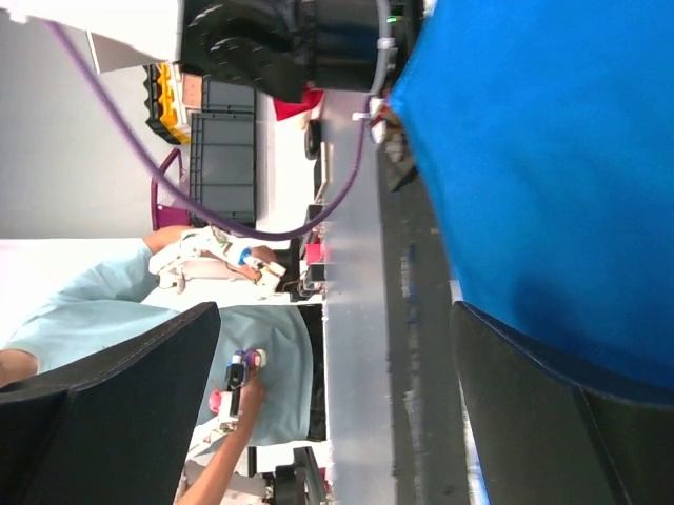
**Question:** How much distance lies between the cloth at (548, 158) and the spot at pixel (61, 186), point to point? (Unit: centimetres) Round it. Use a full sentence.
**Answer:** The cloth at (548, 158) and the spot at pixel (61, 186) are 273 cm apart.

**Question:** How much distance separates the camera from the spot at pixel (61, 186)? (Unit: centimetres) Round it. Use a full sentence.
**Answer:** The distance between the lens and the spot at pixel (61, 186) is 231 cm.

**Question:** The spot at pixel (240, 124) to the spot at pixel (220, 381), how far? (Unit: centimetres) Round it. Use a full sentence.
**Answer:** The straight-line distance between the spot at pixel (240, 124) and the spot at pixel (220, 381) is 166 cm.

**Question:** What's the depth to the spot at pixel (84, 220)? (Unit: centimetres) Round it. Use a full sentence.
**Answer:** The distance between the lens and the spot at pixel (84, 220) is 231 cm.

**Question:** Find the real distance, not the image one, between the spot at pixel (531, 215) and the spot at pixel (235, 378). (Unit: centimetres) Round it. Use a full sentence.
**Answer:** The spot at pixel (531, 215) and the spot at pixel (235, 378) sit about 87 cm from each other.

**Question:** Checking: how far is the spot at pixel (240, 124) from my camera right now? (Unit: centimetres) Round it. Use a full sentence.
**Answer:** The estimated depth of the spot at pixel (240, 124) from the camera is 225 cm.

**Question:** Estimate, in the real 3D scene, the distance from the spot at pixel (84, 220) to the spot at pixel (172, 405). (Unit: centimetres) Round it. Use a full sentence.
**Answer:** In the real scene, the spot at pixel (84, 220) and the spot at pixel (172, 405) are separated by 261 cm, point to point.

